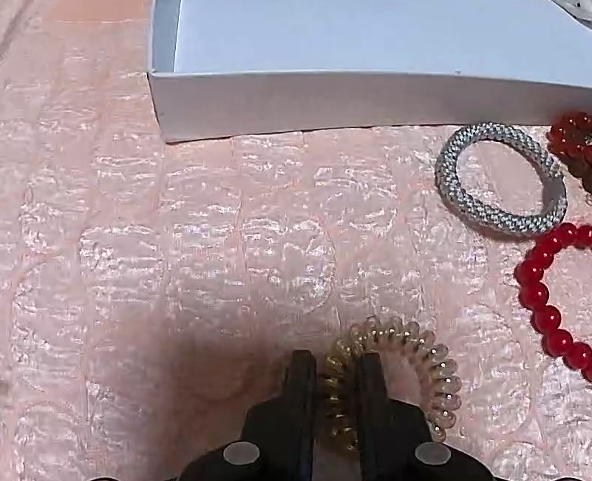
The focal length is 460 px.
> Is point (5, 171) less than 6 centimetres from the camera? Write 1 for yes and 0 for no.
0
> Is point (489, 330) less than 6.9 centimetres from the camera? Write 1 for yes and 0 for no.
0
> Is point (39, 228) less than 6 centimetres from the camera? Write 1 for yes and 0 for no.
0
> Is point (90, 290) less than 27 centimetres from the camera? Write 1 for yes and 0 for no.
1
